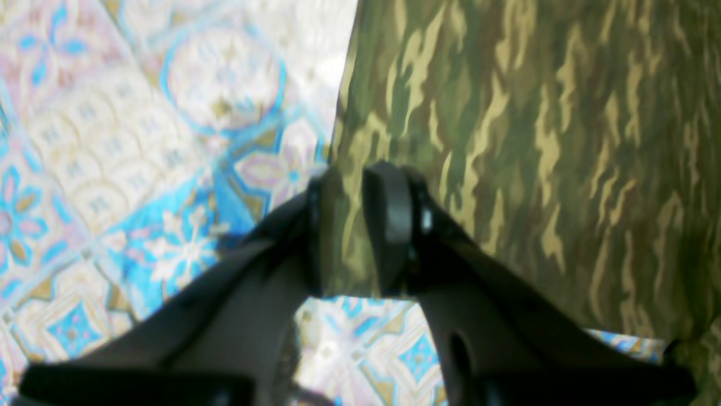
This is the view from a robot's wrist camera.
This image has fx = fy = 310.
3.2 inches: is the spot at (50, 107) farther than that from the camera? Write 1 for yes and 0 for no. 1
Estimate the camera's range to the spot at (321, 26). 9.4 inches
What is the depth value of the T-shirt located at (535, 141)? 10.7 inches
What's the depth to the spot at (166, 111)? 8.4 inches
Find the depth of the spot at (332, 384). 8.9 inches
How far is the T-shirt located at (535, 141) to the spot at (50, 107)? 14.6 inches
